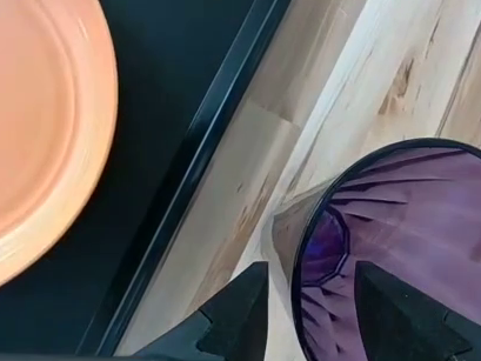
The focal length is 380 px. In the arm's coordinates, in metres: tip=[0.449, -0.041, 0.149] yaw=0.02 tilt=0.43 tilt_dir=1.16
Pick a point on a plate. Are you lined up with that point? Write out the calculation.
Plate: at (11, 65)
Spot straight below the gripper: (254, 251)
Error right in the picture ≈ -0.148 m
Error up in the picture ≈ 0.114 m
Picture right, in the arm's axes = (cos(yaw), sin(yaw)) = (cos(0.02), sin(0.02)) = (1.000, 0.020)
Picture up, in the arm's axes = (-sin(yaw), cos(yaw)) = (-0.020, 1.000)
Move = error right × picture right + error up × picture up = -0.148 × (1.000, 0.020) + 0.114 × (-0.020, 1.000) = (-0.150, 0.111) m
New position = tip + move = (0.449, -0.041) + (-0.150, 0.111) = (0.299, 0.070) m
Length of the move = √((-0.150)² + 0.111²) = 0.187 m
Lined up (within 0.02 m)? 0.187 ≥ 0.02, so no
